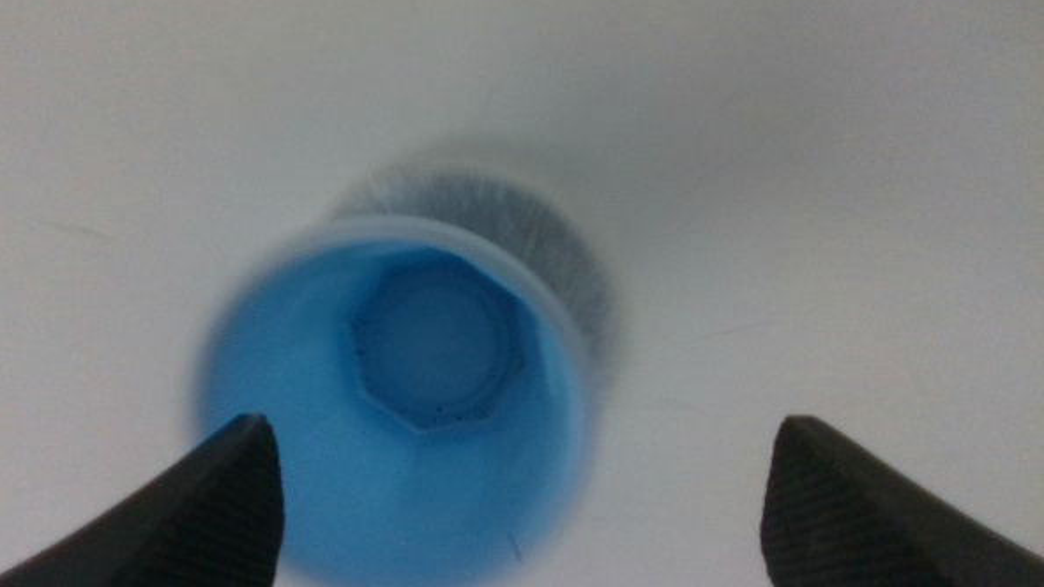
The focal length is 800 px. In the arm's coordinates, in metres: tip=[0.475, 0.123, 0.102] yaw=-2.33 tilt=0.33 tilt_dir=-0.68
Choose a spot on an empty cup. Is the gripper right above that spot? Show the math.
Empty cup: at (435, 375)
Where the gripper would land: (510, 386)
Error right in the image ≈ -0.020 m
Error up in the image ≈ 0.003 m
Image right, in the arm's axes = (cos(yaw), sin(yaw)) = (cos(-2.33), sin(-2.33)) = (-0.688, -0.725)
Image up, in the arm's axes = (-sin(yaw), cos(yaw)) = (0.725, -0.688)
Move = error right × image right + error up × image up = -0.020 × (-0.688, -0.725) + 0.003 × (0.725, -0.688) = (0.016, 0.012) m
Goal = tip + move = (0.475, 0.123) + (0.016, 0.012) = (0.491, 0.135) m
Length of the move = √(0.016² + 0.012²) = 0.02000 m
Lined up (within 0.02 m)? 0.02000 ≥ 0.02, so no
